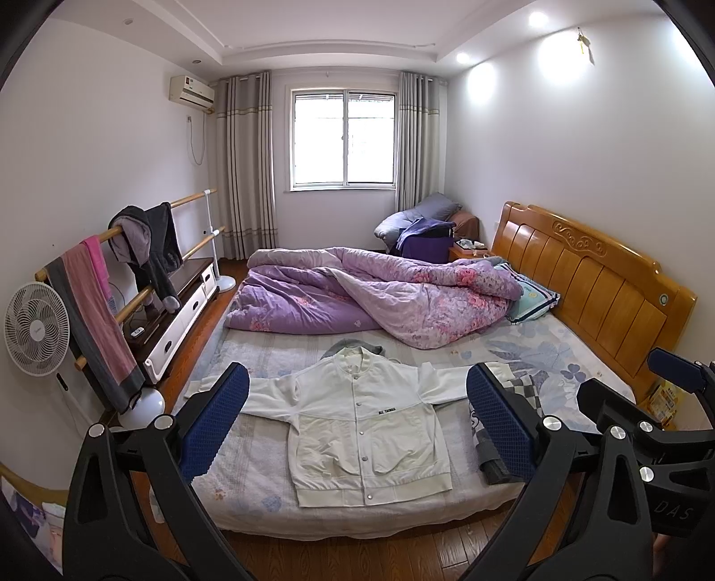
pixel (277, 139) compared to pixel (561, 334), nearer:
pixel (561, 334)
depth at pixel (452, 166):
3.1 m
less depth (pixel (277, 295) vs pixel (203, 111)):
pixel (277, 295)
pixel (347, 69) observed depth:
2.6 m
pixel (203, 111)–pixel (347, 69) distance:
1.8 m
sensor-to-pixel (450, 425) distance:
0.8 m
